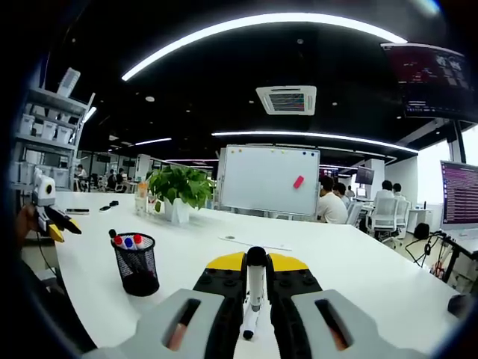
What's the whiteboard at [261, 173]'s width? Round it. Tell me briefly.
Around 23 inches across.
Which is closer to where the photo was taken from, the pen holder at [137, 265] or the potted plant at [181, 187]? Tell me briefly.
Closer: the pen holder
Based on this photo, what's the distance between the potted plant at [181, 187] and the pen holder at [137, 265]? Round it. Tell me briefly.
Somewhere around 22 inches.
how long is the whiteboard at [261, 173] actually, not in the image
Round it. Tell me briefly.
close to 35 inches
